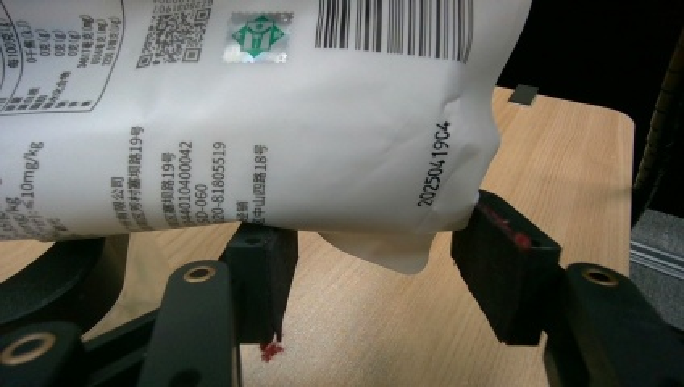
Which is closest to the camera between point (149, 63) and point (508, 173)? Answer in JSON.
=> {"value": "point (149, 63)"}
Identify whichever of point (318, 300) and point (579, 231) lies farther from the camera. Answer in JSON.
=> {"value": "point (579, 231)"}
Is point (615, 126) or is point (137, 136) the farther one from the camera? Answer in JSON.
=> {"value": "point (615, 126)"}
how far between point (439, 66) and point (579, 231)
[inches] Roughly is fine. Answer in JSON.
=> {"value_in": 7}
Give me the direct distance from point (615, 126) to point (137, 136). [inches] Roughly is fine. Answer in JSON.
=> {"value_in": 14}
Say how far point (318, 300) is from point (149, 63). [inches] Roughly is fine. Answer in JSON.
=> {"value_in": 5}
